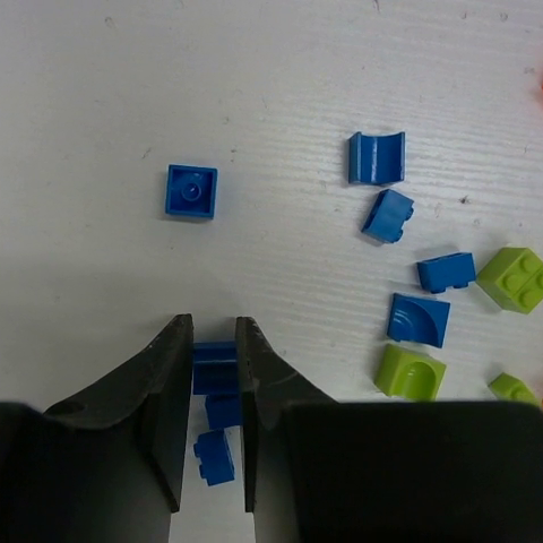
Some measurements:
If the green brick @ [516, 277] were slid straight up to the top edge of the photo, would it still be in the left half?
Answer:
no
After the blue lego @ [390, 212] and the green brick @ [516, 277] trade places, the blue lego @ [390, 212] ends up on which side of where it started in the image, left or right?
Answer:
right
